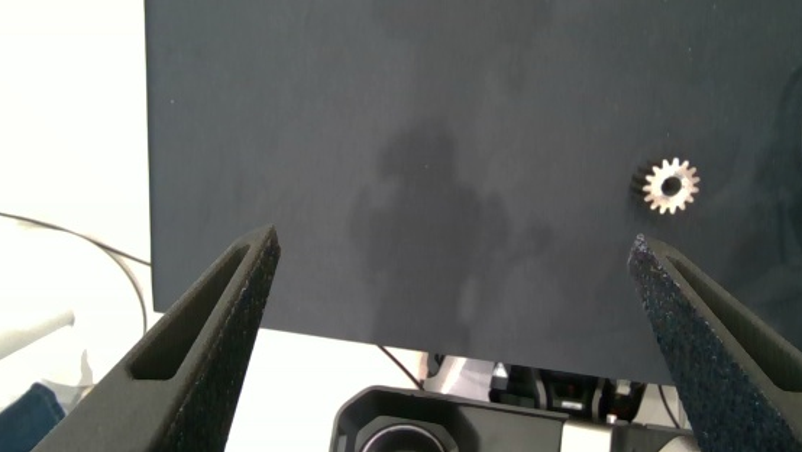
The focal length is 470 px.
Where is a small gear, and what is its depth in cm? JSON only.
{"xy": [668, 180], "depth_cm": 35.7}
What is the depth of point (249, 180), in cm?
38.7
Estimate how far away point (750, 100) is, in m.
0.356
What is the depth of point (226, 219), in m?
0.397
